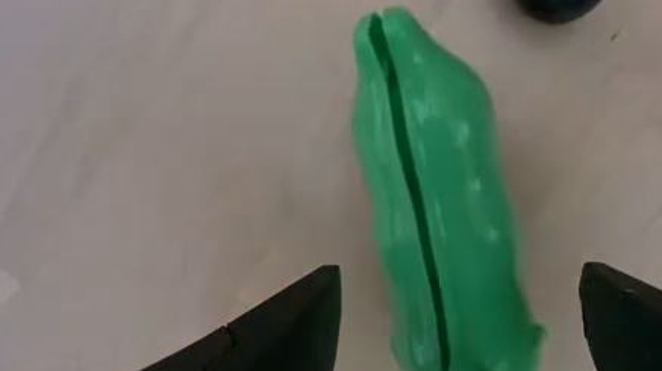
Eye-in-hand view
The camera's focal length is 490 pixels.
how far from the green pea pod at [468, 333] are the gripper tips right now ~16 mm.
